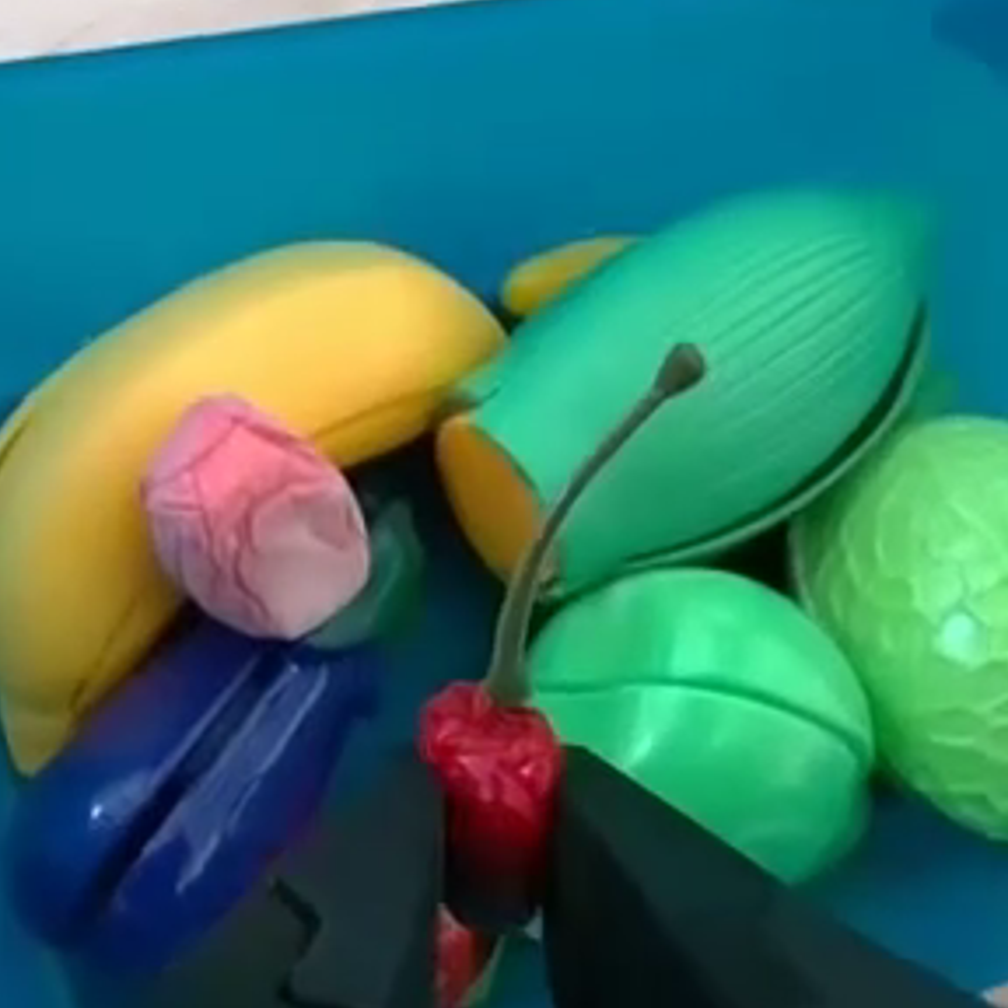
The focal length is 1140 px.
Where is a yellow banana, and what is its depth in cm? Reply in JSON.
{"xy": [197, 369], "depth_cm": 17.0}
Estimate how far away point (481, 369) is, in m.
0.184
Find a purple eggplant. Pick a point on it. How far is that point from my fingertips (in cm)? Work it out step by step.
Where the fingertips would meet: pixel (486, 790), depth ~ 11.0 cm
Purple eggplant: pixel (169, 792), depth ~ 16.5 cm
Forward = object depth - fingertip depth = 16.5 - 11.0 = 5.5 cm
Right of the fingertips ~ -4.1 cm
Down from the fingertips ~ 1.0 cm
Total distance = sqrt(forward**2 + right**2 + down**2) = sqrt(5.5**2 + (-4.1)**2 + 1.0**2) = 6.9 cm
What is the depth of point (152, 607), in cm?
17.2
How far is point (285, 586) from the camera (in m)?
0.161
